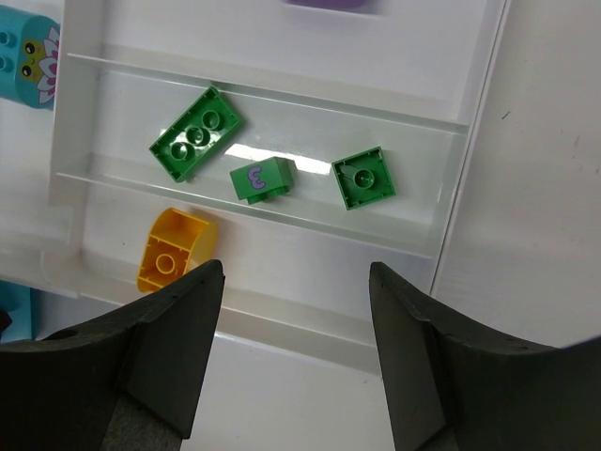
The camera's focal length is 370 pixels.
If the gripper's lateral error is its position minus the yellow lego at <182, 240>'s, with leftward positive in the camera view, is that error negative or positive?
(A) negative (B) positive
(A) negative
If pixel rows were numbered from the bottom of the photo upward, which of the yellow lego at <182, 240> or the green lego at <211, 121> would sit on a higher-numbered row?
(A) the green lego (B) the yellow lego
(A) the green lego
